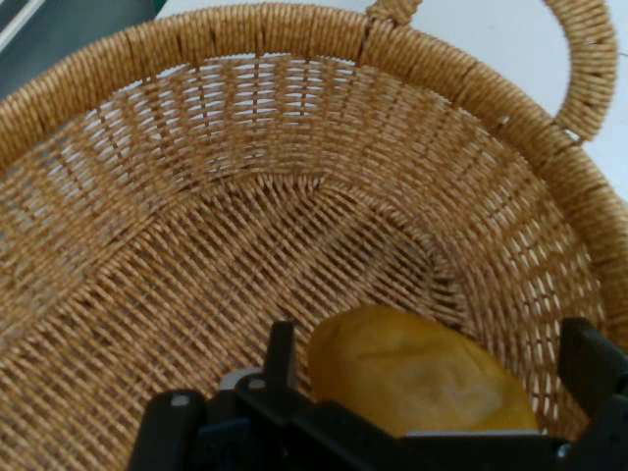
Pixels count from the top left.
[INFO] can see the woven wicker basket: YES
